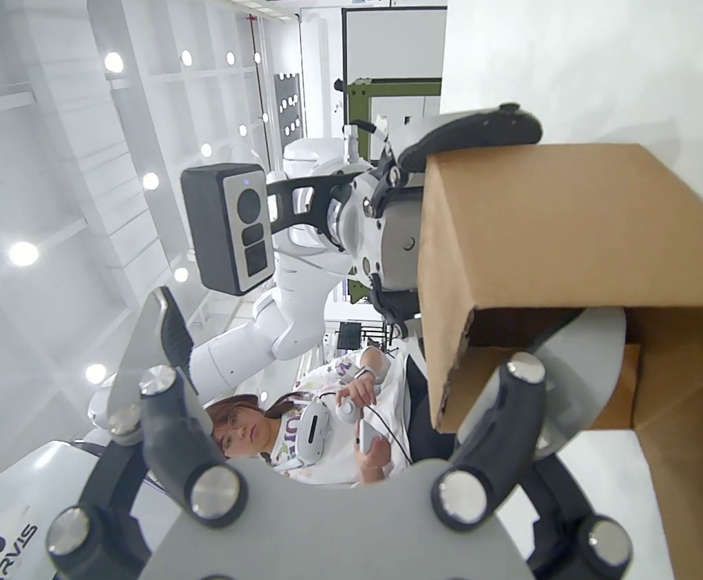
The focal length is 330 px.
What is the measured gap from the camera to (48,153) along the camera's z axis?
355.8 centimetres

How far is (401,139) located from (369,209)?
58mm

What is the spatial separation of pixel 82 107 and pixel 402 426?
510.3 cm

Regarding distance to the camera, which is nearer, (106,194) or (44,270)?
(44,270)

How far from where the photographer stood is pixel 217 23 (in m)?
5.097

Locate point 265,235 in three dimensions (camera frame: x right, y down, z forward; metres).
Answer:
(-0.049, -0.032, 0.182)

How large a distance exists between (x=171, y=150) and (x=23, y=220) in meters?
2.164

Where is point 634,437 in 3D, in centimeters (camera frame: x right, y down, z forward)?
(11.3, 5.9, 12.4)

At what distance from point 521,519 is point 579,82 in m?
0.286

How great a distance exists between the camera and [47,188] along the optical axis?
358.9 centimetres

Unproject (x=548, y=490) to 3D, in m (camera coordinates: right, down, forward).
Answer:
(0.047, 0.048, 0.077)

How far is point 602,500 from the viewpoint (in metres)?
0.145

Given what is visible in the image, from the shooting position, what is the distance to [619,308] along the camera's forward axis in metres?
0.079

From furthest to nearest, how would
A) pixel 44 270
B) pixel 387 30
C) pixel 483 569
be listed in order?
pixel 44 270 → pixel 387 30 → pixel 483 569

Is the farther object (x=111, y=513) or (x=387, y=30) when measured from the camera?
(x=387, y=30)

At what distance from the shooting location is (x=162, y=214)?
4.957 m

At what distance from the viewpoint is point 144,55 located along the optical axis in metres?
4.065

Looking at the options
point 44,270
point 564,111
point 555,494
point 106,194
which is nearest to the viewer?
point 555,494

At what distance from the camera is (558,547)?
2.71 inches

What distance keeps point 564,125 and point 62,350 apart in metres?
5.271

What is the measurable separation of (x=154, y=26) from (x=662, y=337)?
6.314 m

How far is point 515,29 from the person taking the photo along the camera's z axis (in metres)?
0.201

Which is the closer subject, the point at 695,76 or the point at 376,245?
the point at 695,76
